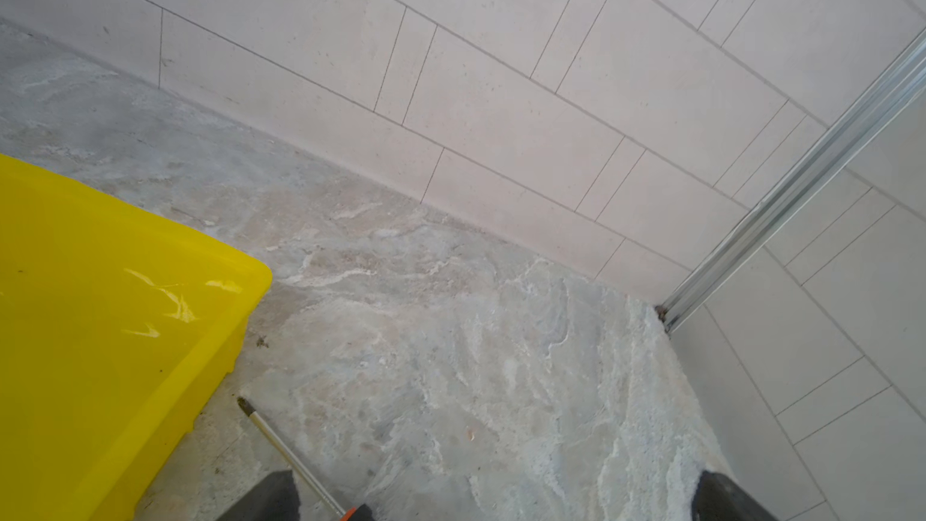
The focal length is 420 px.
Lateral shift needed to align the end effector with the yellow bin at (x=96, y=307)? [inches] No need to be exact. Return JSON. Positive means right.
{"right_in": -10}
